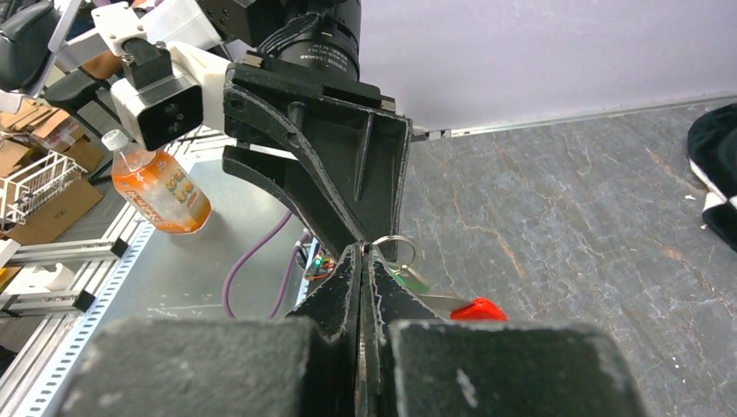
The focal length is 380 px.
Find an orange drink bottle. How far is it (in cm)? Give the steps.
Position in the image: (161, 192)
Edge pixels: (104, 136), (201, 227)
Apparent size = √((201 - 104)² + (227 - 136)²) = 133 px
True size ≈ 20.0 cm
Depth = focal length · true size / apparent size = 380 · 20.0 / 133 = 57.1 cm
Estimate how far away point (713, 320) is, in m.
0.38
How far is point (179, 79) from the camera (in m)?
0.20
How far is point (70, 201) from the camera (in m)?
2.20
